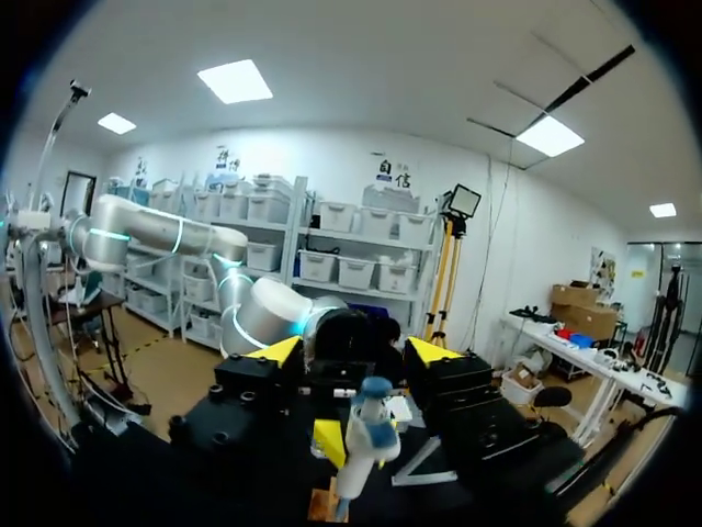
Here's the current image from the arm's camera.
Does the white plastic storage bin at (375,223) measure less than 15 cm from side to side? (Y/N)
N
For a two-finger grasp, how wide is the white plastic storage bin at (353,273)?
24.2 cm
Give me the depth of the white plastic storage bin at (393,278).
177.7 cm
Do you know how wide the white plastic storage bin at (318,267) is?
26.1 cm
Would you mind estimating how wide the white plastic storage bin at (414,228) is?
24.4 cm
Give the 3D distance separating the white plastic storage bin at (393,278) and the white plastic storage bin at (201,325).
196.9 cm
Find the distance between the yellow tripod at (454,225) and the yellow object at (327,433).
193.0 cm
